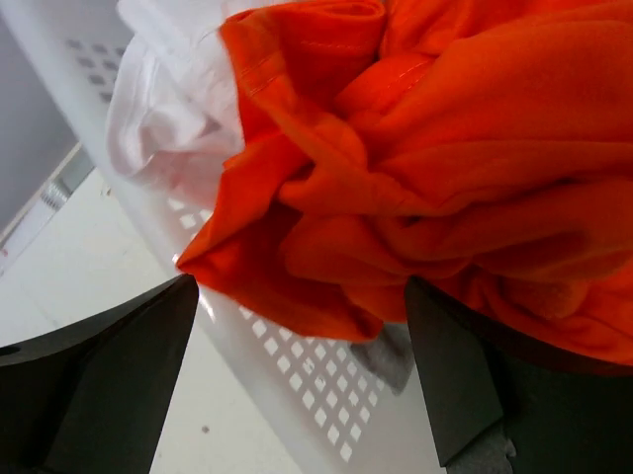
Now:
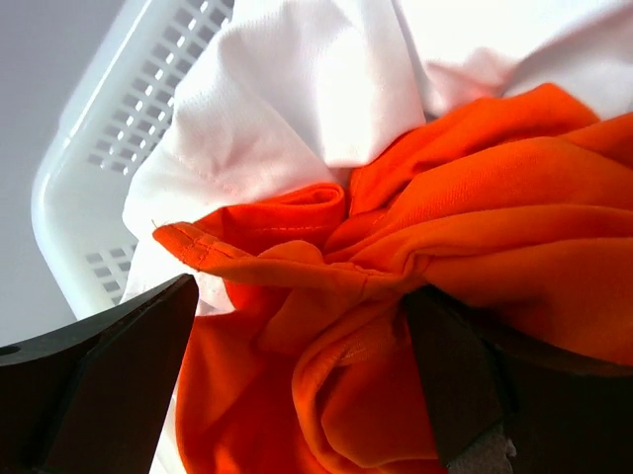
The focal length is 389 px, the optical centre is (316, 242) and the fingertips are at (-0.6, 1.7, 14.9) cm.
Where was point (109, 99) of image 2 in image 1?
out of view
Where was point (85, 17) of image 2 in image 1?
out of view
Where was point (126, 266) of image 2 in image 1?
[111, 66]
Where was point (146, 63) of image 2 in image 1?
out of view
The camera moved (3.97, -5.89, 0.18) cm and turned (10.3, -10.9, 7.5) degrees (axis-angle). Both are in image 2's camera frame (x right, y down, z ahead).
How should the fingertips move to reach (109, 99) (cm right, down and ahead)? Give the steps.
Same point in image 1: out of view, so can't triangulate
Depth: about 19.3 cm
Right of the camera: about -10.4 cm
Down from the camera: about -7.2 cm
From the fingertips = (right, down, depth) - fingertips = (-10.4, -7.2, 19.3) - (-0.6, 1.7, 14.9) = (-9.8, -8.9, 4.4) cm
If I closed now, would that point be between the fingertips? no
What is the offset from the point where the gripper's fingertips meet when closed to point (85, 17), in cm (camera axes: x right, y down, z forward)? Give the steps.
Same point in image 1: out of view, so can't triangulate
Depth: about 17.3 cm
Right of the camera: about -10.5 cm
Down from the camera: about -10.2 cm
From the fingertips = (right, down, depth) - fingertips = (-10.5, -10.2, 17.3) - (-0.6, 1.7, 14.9) = (-9.9, -11.9, 2.4) cm
If I closed now, would that point be between the fingertips? no
